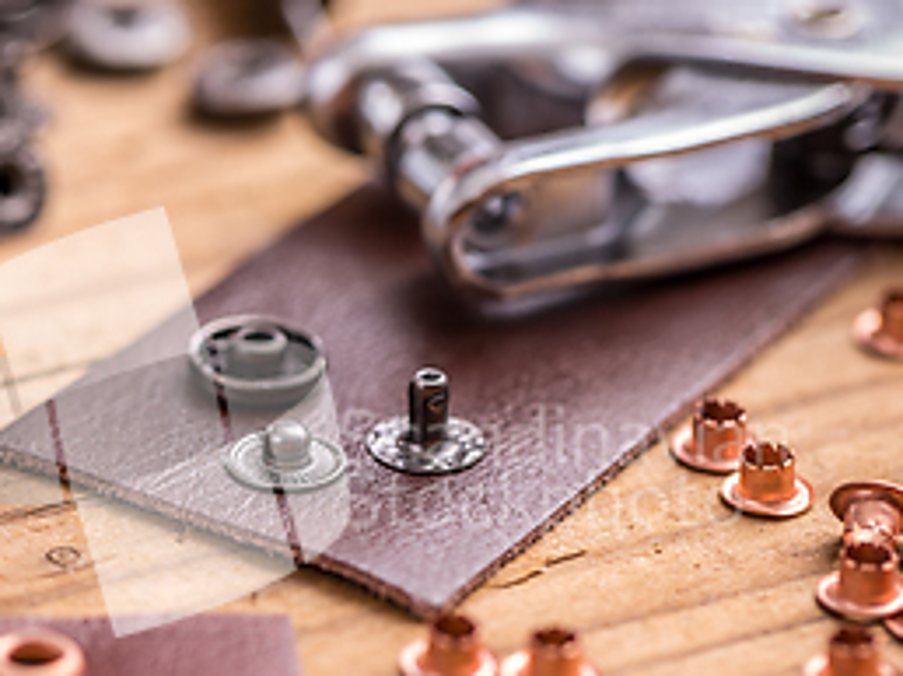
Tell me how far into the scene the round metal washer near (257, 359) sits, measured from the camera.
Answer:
Close to 26.1 cm.
